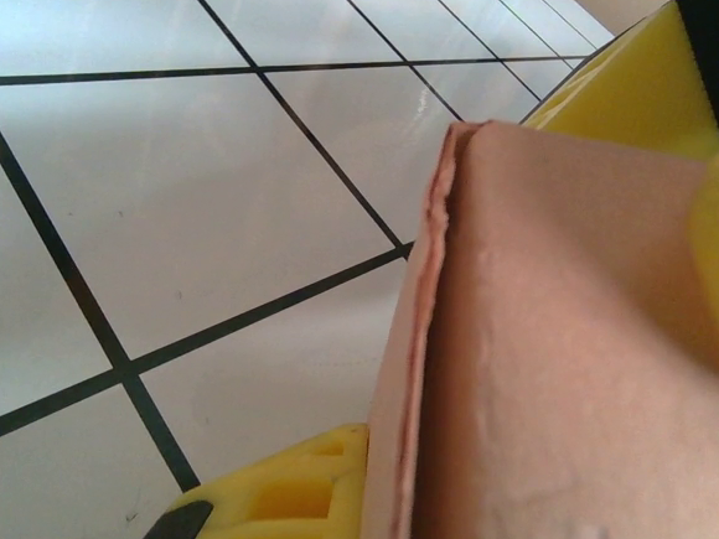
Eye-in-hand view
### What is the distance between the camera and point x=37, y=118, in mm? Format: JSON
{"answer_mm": 144}

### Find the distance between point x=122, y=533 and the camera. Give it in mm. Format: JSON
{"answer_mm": 95}

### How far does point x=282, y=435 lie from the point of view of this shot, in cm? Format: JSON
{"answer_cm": 12.0}

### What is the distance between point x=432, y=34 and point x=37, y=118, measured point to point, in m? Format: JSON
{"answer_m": 0.242}

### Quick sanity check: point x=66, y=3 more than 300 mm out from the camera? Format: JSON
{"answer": false}

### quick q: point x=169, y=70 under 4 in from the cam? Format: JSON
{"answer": false}

